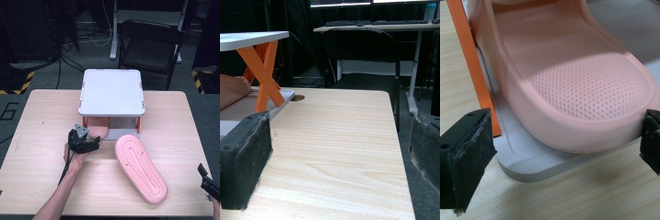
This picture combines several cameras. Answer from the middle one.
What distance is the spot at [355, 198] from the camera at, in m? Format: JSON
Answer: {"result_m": 0.244}
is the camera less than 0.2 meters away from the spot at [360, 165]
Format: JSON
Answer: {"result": false}
